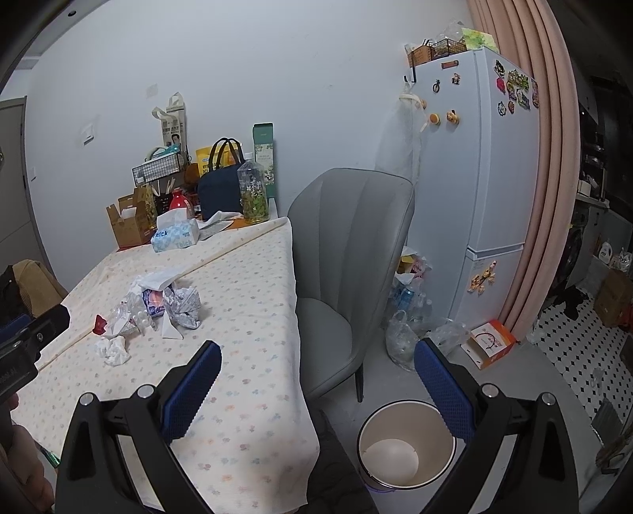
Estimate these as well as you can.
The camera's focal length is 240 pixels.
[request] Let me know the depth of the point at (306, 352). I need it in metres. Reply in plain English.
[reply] The estimated depth of the point at (306, 352) from the camera is 0.670 m.
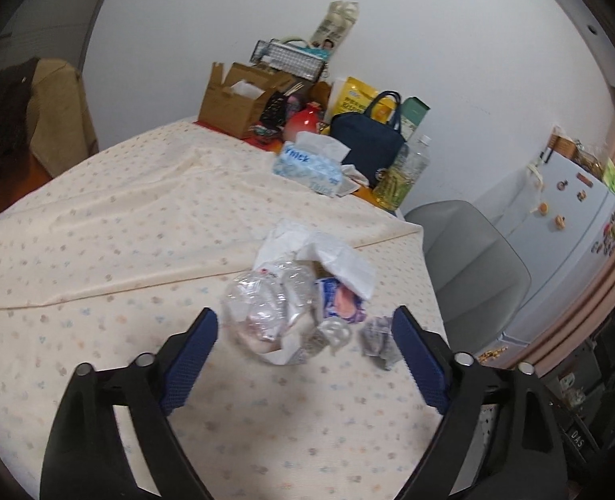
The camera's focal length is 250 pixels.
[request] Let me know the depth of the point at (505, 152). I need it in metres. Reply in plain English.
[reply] The estimated depth of the point at (505, 152) from the camera is 0.832 m.
